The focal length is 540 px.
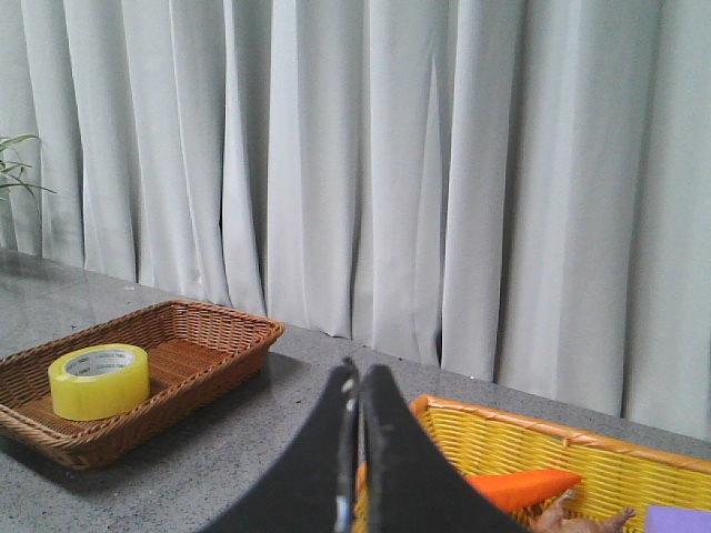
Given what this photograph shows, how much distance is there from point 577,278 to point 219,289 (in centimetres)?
61.9

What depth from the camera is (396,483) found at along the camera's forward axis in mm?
71

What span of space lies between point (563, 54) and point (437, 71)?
0.15 meters

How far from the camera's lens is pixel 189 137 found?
0.92 meters

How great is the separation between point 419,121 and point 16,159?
100.3 centimetres

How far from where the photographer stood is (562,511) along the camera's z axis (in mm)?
470

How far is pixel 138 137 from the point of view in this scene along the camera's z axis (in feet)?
3.34

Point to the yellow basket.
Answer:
(556, 455)

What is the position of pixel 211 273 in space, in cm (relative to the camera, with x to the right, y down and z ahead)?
(-26.9, 3.4, 98.8)

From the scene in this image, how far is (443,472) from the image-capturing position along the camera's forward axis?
0.07 m

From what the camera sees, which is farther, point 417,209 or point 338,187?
point 338,187

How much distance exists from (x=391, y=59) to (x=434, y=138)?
116mm

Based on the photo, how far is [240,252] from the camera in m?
0.94

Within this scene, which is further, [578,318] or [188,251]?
[188,251]

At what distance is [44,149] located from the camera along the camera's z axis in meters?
1.17

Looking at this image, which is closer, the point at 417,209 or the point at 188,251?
the point at 417,209

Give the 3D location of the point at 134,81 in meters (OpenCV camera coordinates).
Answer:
(-0.403, -0.311, 0.983)

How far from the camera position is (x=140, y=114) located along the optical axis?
997mm
